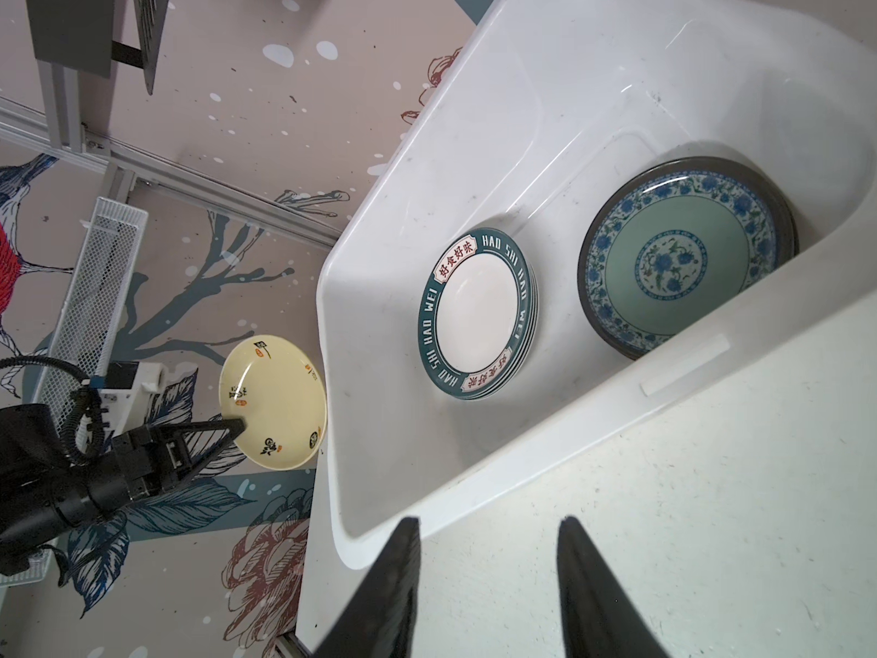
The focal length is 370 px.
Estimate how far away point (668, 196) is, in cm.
30.3
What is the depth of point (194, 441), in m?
0.442
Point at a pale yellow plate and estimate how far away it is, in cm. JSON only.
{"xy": [272, 389], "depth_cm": 45.0}
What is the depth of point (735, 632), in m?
0.238
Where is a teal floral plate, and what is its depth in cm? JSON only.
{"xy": [692, 231], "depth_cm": 28.8}
